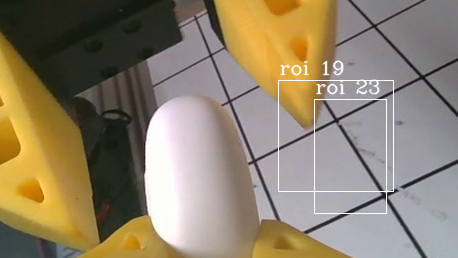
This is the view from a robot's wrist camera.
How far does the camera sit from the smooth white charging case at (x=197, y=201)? 3.1 inches
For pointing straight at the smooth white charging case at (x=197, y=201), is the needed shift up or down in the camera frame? up
